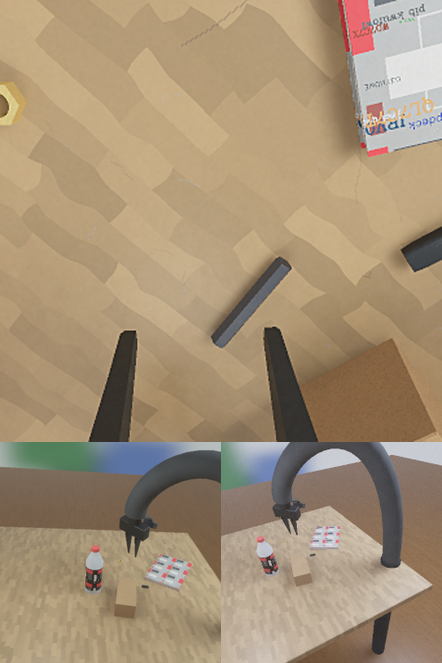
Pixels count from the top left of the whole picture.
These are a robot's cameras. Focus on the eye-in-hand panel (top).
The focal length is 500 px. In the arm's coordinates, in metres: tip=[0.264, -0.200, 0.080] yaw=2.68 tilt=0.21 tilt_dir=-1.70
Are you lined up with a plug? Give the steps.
Plug: at (441, 243)
Going straight down, the gripper lands at: (213, 195)
Error right in the image ≈ 0.097 m
Error up in the image ≈ -0.019 m
Image right, in the arm's axes = (cos(yaw), sin(yaw)) = (cos(2.68), sin(2.68)) = (-0.895, 0.445)
Image up, in the arm's axes = (-sin(yaw), cos(yaw)) = (-0.445, -0.895)
Move = error right · image right + error up · image up = 0.097 · (-0.895, 0.445) + (-0.019) · (-0.445, -0.895) = (-0.078, 0.060) m
Target = tip + move = (0.264, -0.200) + (-0.078, 0.060) = (0.186, -0.140) m
Length of the move = √((-0.078)² + 0.060²) = 0.098 m
Lined up (within 0.02 m)? 0.098 ≥ 0.02, so no
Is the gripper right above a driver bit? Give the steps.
Driver bit: at (250, 301)
Going straight down, the gripper lands at: (213, 195)
Error right in the image ≈ 0.016 m
Error up in the image ≈ -0.049 m
Image right, in the arm's axes = (cos(yaw), sin(yaw)) = (cos(2.68), sin(2.68)) = (-0.895, 0.445)
Image up, in the arm's axes = (-sin(yaw), cos(yaw)) = (-0.445, -0.895)
Move = error right · image right + error up · image up = 0.016 · (-0.895, 0.445) + (-0.049) · (-0.445, -0.895) = (0.007, 0.051) m
Target = tip + move = (0.264, -0.200) + (0.007, 0.051) = (0.271, -0.149) m
Length of the move = √(0.007² + 0.051²) = 0.051 m
Lined up (within 0.02 m)? 0.051 ≥ 0.02, so no
